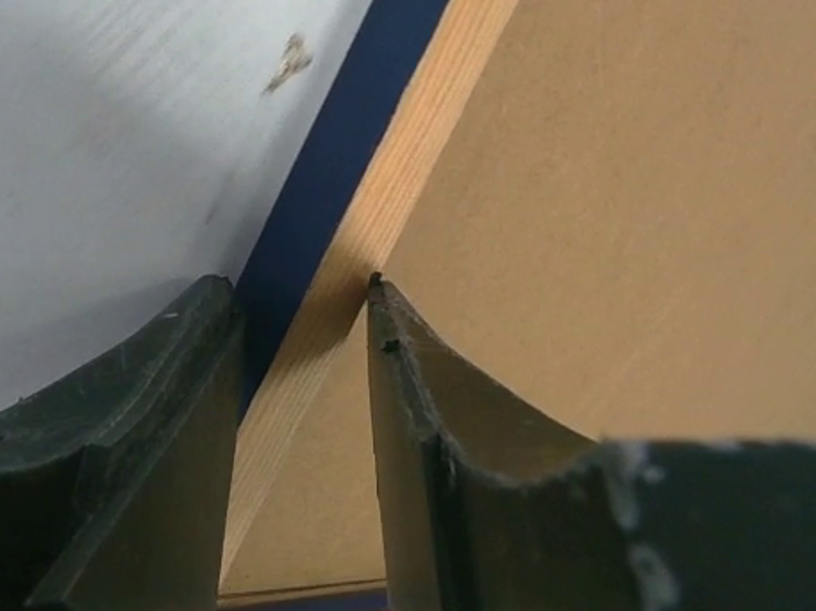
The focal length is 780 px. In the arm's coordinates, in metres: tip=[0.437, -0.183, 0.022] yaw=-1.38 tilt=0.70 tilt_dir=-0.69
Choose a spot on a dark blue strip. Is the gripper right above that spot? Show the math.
Dark blue strip: at (379, 45)
Where the gripper would land: (299, 294)
Gap right in the picture: about 0.021 m
Gap up in the picture: about 0.045 m
Picture right, in the arm's axes = (cos(yaw), sin(yaw)) = (cos(-1.38), sin(-1.38)) = (0.190, -0.982)
Picture up, in the arm's axes = (-sin(yaw), cos(yaw)) = (0.982, 0.190)
Move = gap right * picture right + gap up * picture up = 0.021 * (0.190, -0.982) + 0.045 * (0.982, 0.190) = (0.048, -0.012) m
Target = tip + move = (0.437, -0.183) + (0.048, -0.012) = (0.485, -0.195) m
Length of the move = sqrt(0.048^2 + (-0.012)^2) = 0.049 m
Lined up (within 0.02 m)? 0.049 >= 0.02, so no
